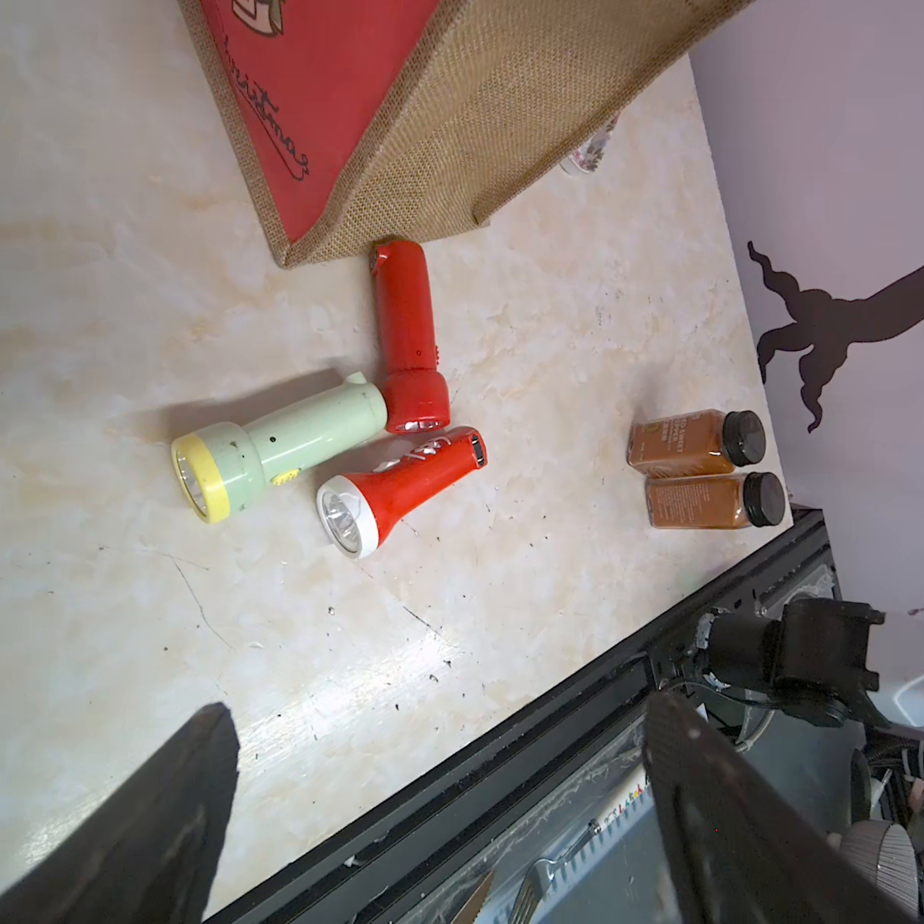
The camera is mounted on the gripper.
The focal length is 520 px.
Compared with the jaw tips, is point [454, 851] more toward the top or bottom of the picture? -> Point [454, 851] is nearer the bottom of the picture than the jaw tips.
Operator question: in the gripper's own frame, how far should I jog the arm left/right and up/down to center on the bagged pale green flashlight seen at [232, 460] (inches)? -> It's 4.0 inches left and 1.4 inches down in the gripper's frame.
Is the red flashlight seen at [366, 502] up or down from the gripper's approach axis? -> In the gripper's frame, the vertical direction toward the red flashlight seen at [366, 502] is down.
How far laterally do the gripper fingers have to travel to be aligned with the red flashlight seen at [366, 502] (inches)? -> Something like 1.6 inches left.
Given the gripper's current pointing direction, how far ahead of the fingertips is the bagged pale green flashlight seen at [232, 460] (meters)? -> 0.165 meters from the fingertips.
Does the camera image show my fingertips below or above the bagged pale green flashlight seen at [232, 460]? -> In the camera image, the fingertips are below the bagged pale green flashlight seen at [232, 460].
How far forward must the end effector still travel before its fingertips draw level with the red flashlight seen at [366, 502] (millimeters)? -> It's 186 millimeters.
